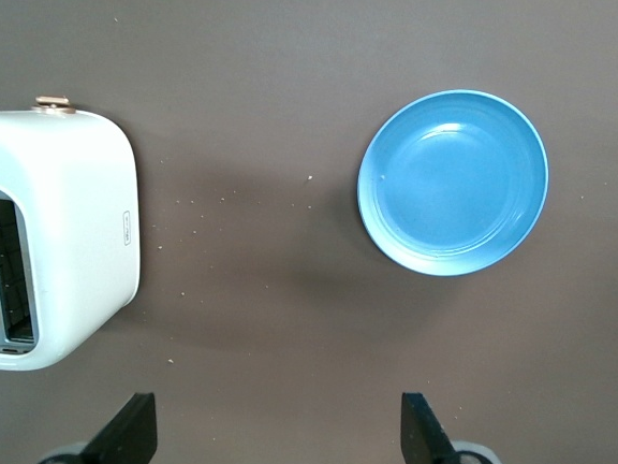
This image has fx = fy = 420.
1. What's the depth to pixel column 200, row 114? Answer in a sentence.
I'd say 45.6 centimetres.
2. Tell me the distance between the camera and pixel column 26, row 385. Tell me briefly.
About 56.4 centimetres.
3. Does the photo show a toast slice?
No
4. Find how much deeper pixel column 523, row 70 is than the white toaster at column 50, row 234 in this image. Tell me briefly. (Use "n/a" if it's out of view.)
Approximately 10.1 centimetres.
